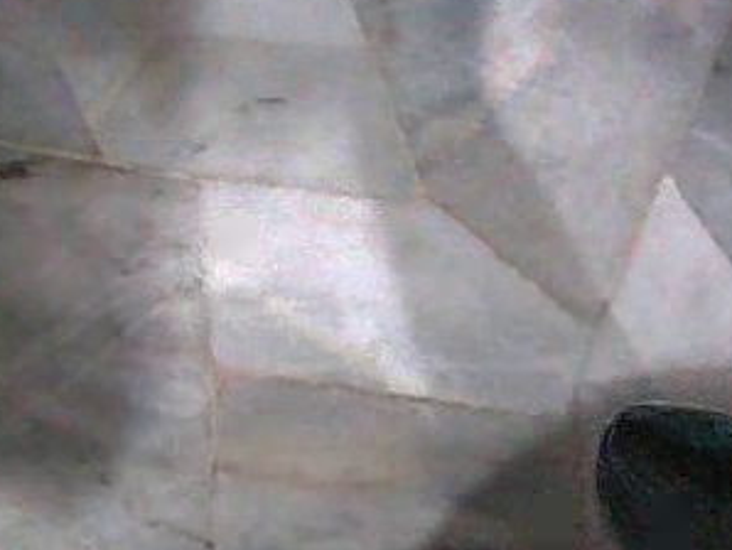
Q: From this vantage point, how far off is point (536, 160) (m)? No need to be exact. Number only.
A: 0.82
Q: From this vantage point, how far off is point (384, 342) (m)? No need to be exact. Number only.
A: 0.74
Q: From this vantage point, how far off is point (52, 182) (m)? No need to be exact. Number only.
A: 0.74
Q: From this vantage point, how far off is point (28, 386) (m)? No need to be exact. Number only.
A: 0.68
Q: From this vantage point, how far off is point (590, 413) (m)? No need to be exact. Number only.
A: 0.76
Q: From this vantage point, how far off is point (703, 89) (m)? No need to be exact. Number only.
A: 0.86
